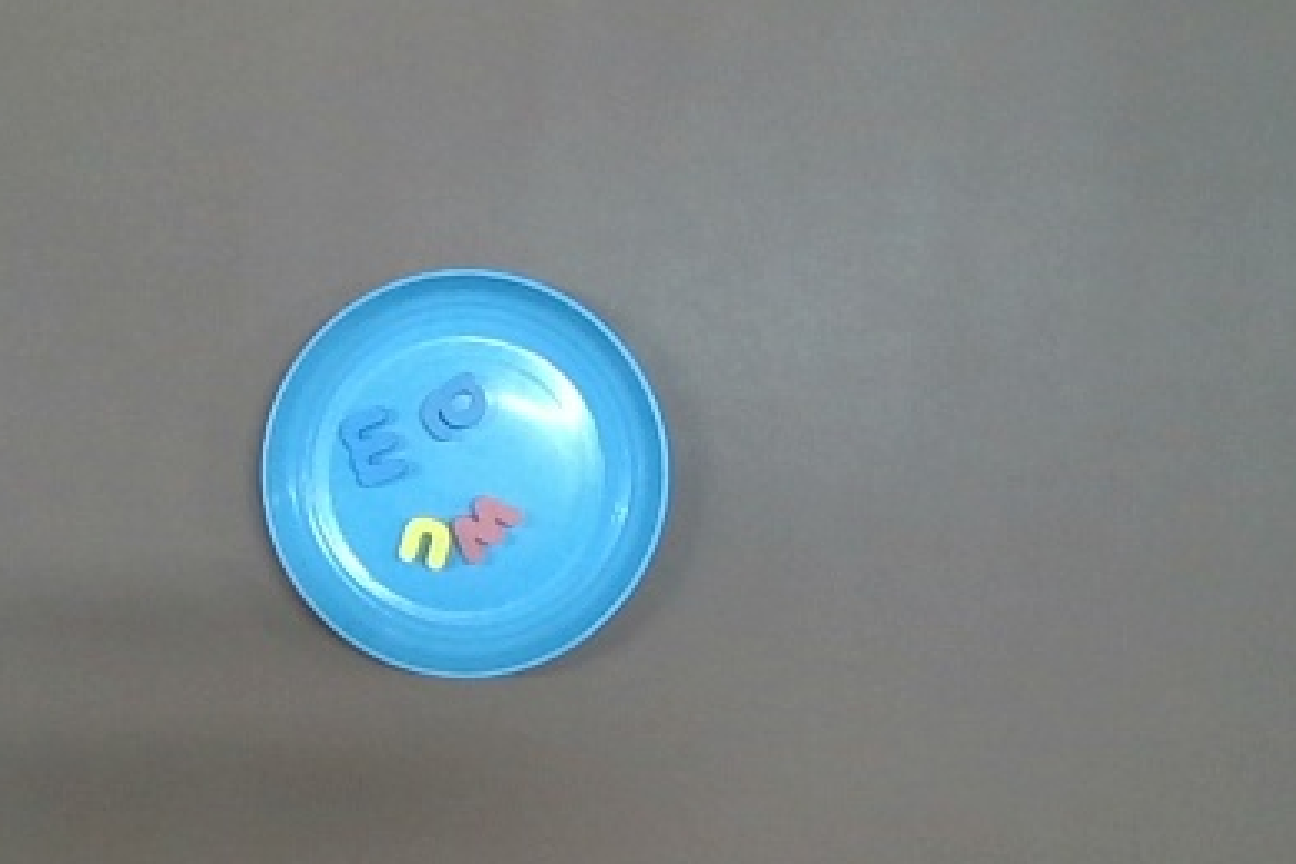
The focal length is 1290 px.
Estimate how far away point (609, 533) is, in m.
0.632
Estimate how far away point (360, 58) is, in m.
0.628
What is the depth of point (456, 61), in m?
0.627
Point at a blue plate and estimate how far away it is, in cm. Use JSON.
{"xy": [463, 453], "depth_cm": 63.8}
